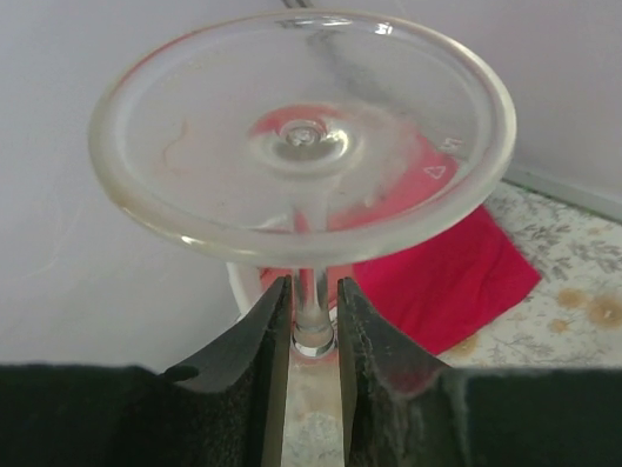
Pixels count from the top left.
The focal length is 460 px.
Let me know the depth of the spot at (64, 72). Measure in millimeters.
About 614 mm
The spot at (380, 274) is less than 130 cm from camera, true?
Yes
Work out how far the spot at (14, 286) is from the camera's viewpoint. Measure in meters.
About 0.69 m
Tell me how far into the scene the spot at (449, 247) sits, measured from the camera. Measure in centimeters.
About 58 cm
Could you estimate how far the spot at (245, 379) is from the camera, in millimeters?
About 71 mm
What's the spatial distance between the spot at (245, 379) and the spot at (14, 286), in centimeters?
About 76 cm
